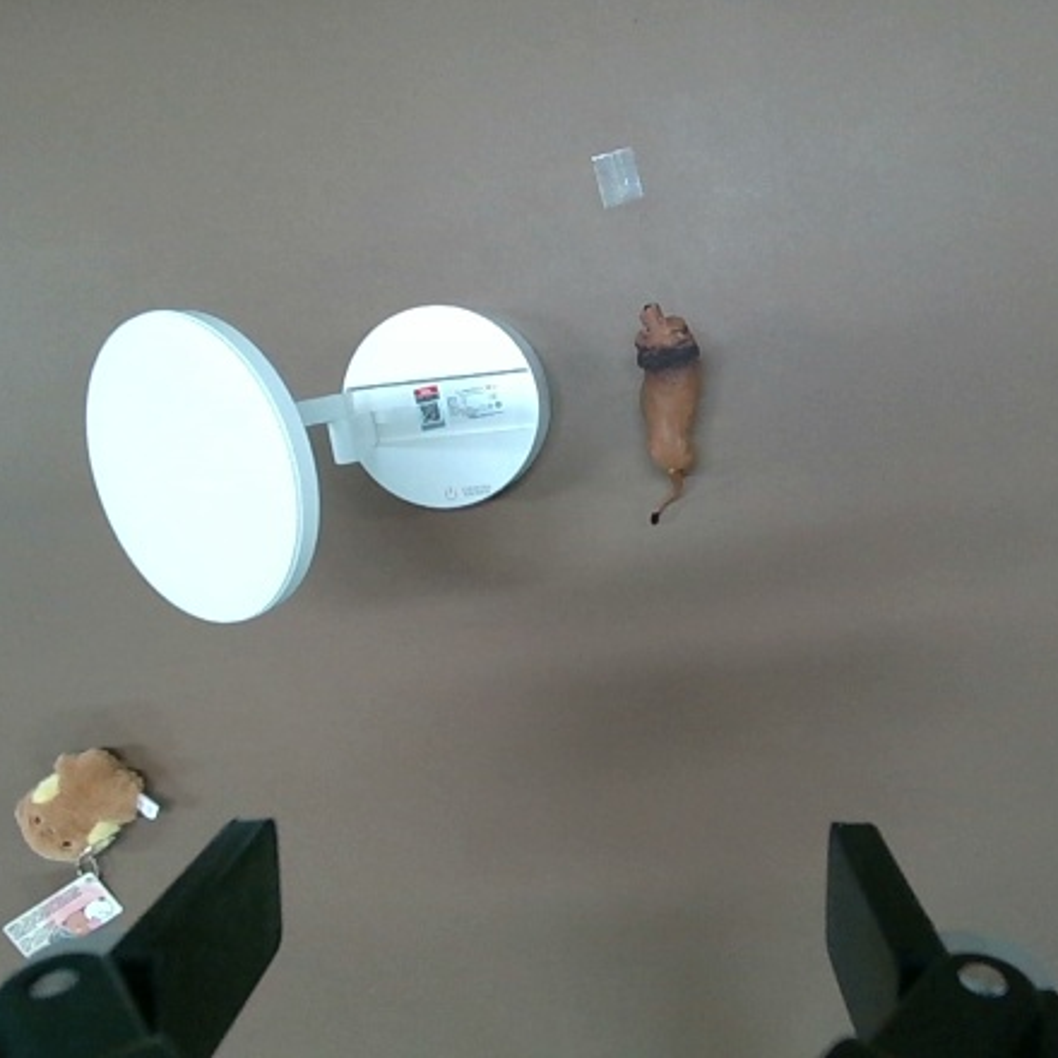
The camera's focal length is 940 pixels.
The breadth of the small brown plush at pixel (75,811) is about 78 millimetres.
